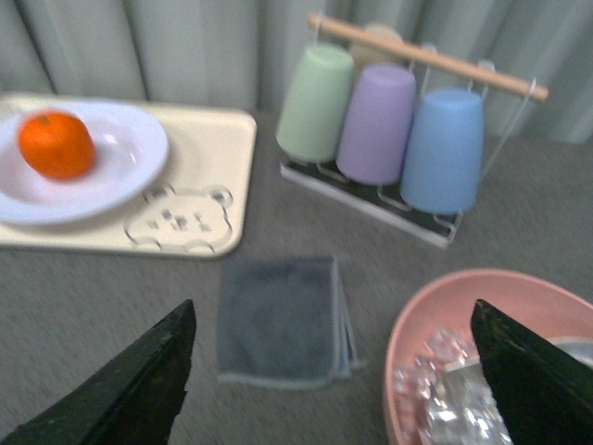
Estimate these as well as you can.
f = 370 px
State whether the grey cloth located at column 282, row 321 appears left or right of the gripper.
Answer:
left
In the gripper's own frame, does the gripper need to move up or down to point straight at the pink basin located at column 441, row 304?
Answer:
down
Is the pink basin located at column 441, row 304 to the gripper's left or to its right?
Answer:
right
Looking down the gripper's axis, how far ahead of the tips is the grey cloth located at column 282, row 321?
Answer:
~0.18 m
